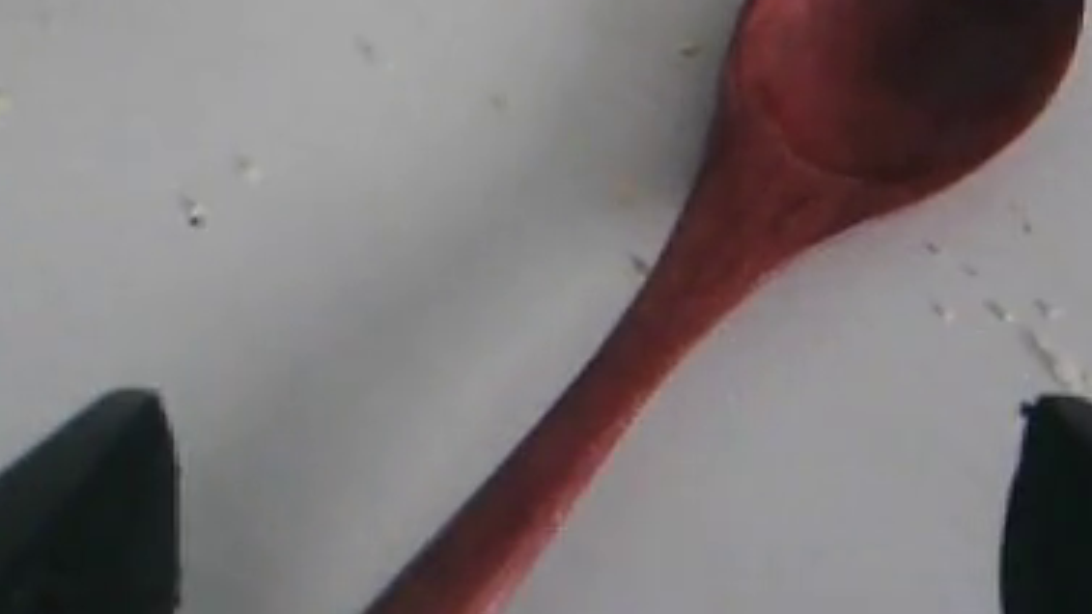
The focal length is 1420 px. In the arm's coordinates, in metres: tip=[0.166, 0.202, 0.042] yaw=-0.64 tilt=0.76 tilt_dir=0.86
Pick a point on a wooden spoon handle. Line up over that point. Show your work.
Wooden spoon handle: at (511, 525)
Where the gripper would land: (556, 556)
Error right in the picture ≈ -0.006 m
Error up in the picture ≈ 0.003 m
Picture right, in the arm's axes = (cos(yaw), sin(yaw)) = (cos(-0.64), sin(-0.64)) = (0.802, -0.597)
Picture up, in the arm's axes = (-sin(yaw), cos(yaw)) = (0.597, 0.802)
Move = error right * picture right + error up * picture up = -0.006 * (0.802, -0.597) + 0.003 * (0.597, 0.802) = (-0.003, 0.006) m
New position = tip + move = (0.166, 0.202) + (-0.003, 0.006) = (0.163, 0.208) m
Distance to move = sqrt((-0.003)^2 + 0.006^2) = 0.007 m
Already lined up (within 0.02 m)? 0.007 < 0.02, so yes
